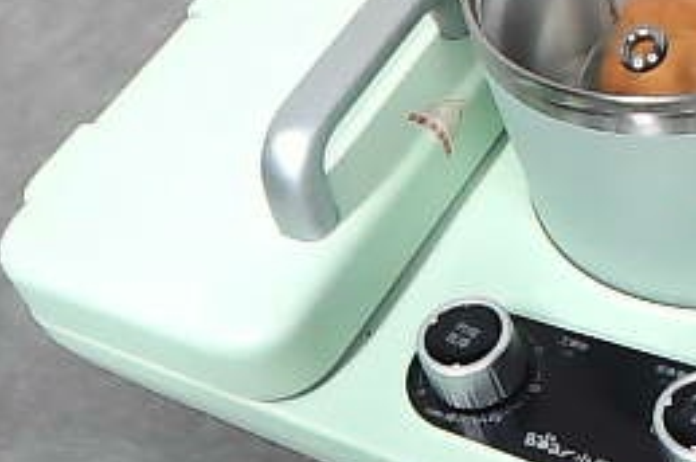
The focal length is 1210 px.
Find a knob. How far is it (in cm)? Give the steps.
Location: (471, 353)
Edges: (447, 304), (496, 400)
Apparent size = √((496 - 447)² + (400 - 304)²) = 108 px
Actual size ≈ 3.6 cm
Depth = focal length × actual size / apparent size = 1210 × 3.6 / 108 = 40.3 cm
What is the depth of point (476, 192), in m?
0.462
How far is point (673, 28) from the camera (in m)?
0.362
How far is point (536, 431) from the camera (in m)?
0.386
